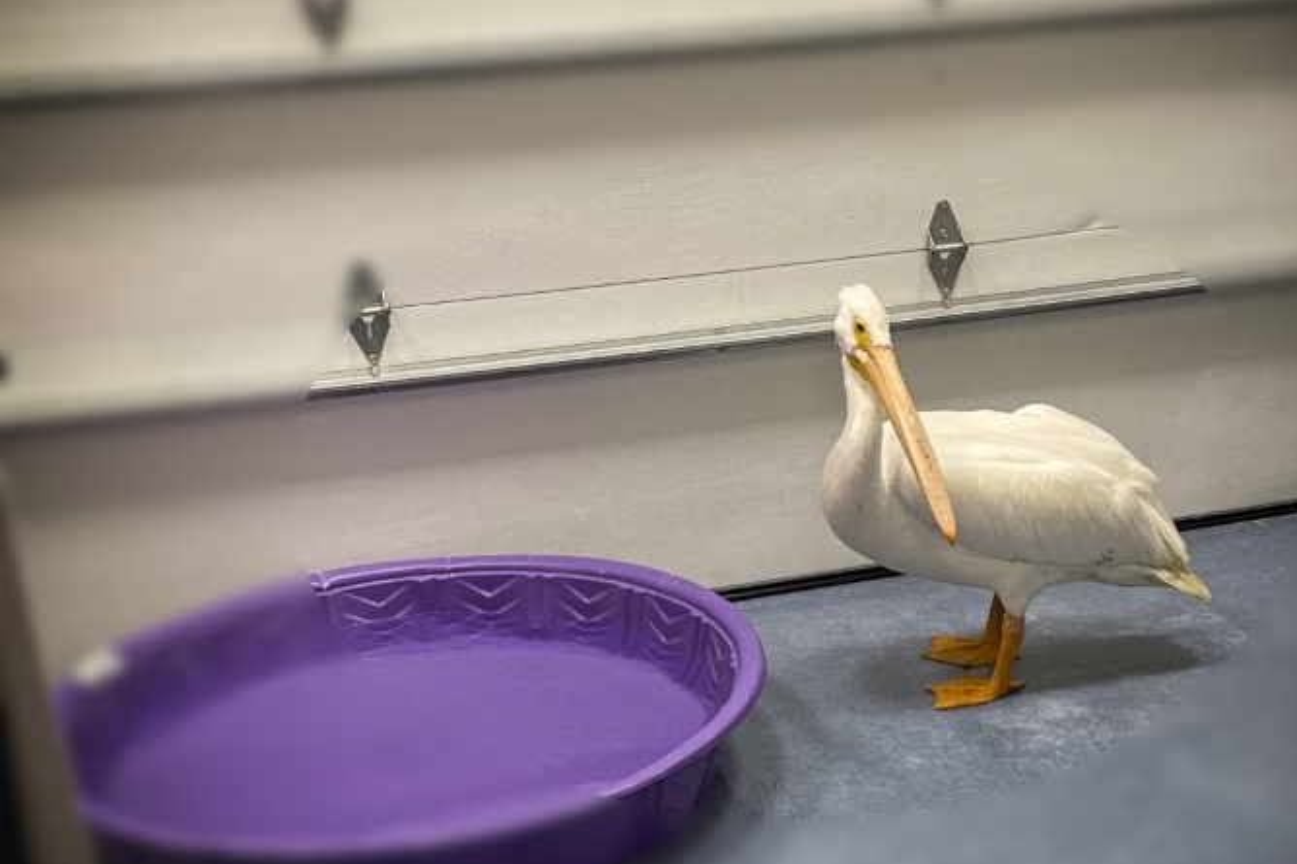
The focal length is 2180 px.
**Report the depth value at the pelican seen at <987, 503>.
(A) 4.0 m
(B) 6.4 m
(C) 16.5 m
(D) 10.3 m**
(A)

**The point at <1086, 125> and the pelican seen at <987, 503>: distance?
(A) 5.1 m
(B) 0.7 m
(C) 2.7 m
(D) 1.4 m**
(B)

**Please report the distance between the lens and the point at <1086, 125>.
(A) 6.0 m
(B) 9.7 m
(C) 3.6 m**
(C)

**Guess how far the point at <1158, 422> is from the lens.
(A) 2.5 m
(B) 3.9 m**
(B)

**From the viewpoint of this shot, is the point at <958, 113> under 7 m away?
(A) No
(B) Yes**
(B)

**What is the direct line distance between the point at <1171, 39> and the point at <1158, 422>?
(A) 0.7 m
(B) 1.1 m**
(A)

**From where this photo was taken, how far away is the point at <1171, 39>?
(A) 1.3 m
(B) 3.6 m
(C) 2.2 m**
(B)

